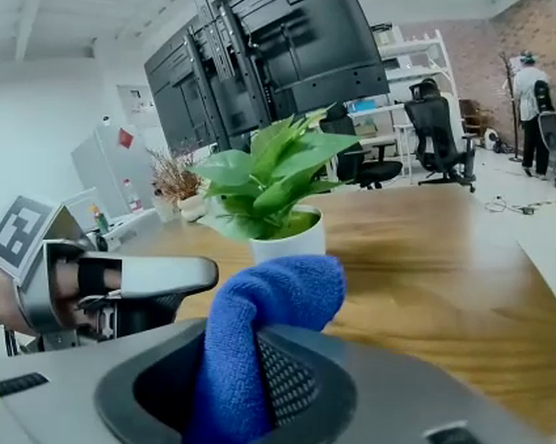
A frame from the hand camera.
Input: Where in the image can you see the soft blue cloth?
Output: (269, 291)
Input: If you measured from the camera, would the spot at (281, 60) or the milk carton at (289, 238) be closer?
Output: Not in view
